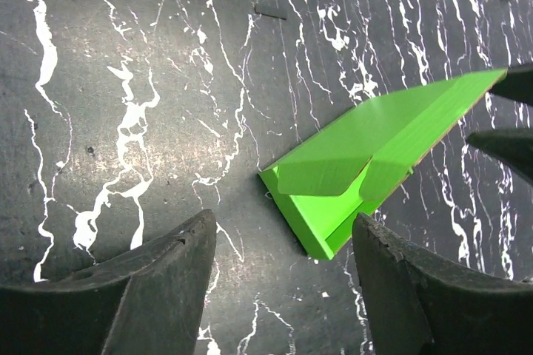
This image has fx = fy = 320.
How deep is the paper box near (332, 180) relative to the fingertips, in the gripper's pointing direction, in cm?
3.2cm

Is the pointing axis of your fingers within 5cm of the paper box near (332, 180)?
yes

